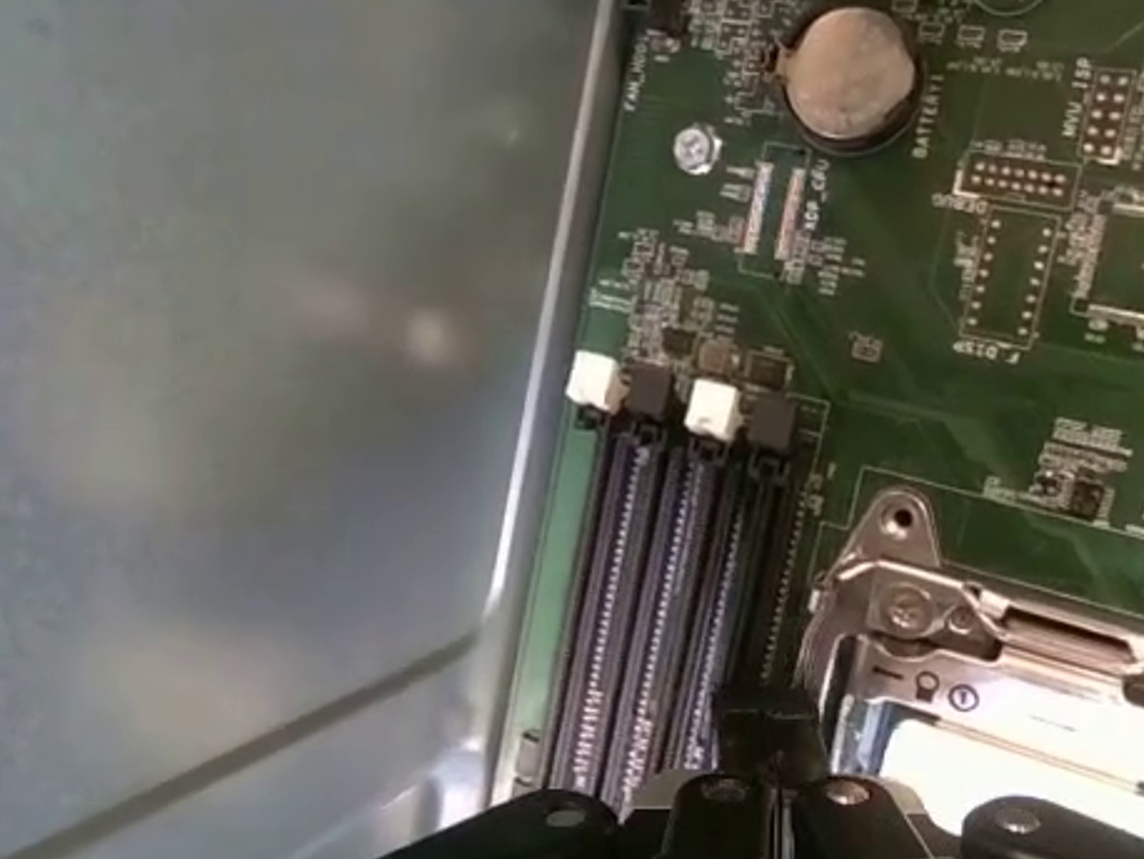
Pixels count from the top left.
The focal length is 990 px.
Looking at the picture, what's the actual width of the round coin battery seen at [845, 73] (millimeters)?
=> 21 mm
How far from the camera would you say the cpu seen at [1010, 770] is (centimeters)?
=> 14.6 cm
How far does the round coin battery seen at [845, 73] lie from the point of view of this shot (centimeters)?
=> 14.9 cm
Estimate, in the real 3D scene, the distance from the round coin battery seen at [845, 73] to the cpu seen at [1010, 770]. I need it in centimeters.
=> 10.7 cm
